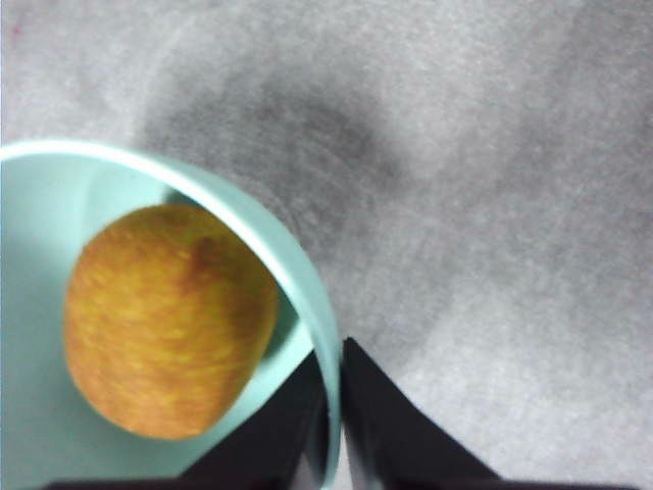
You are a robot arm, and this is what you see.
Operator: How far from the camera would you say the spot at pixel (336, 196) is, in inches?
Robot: 5.6 in
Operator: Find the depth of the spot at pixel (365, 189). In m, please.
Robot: 0.140 m
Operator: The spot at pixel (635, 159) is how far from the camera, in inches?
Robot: 4.8 in
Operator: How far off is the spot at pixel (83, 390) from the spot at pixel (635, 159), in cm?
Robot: 15.8 cm
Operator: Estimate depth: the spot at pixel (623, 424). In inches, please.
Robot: 5.4 in
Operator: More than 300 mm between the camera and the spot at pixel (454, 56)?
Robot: No
